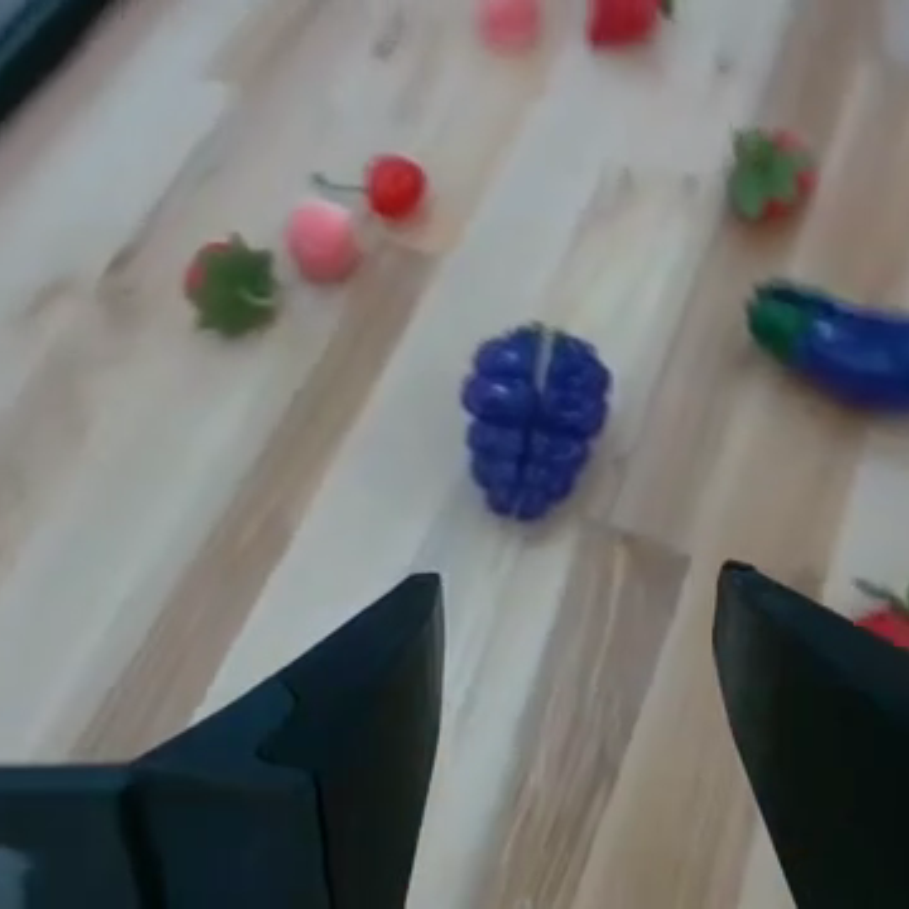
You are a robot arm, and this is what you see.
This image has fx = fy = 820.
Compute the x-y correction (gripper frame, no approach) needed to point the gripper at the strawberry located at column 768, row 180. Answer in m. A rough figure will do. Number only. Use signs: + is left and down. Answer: [-0.09, -0.05]
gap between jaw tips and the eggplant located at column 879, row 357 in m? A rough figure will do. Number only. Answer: 0.21
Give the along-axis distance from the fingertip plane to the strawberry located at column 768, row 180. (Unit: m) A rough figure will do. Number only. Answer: 0.24
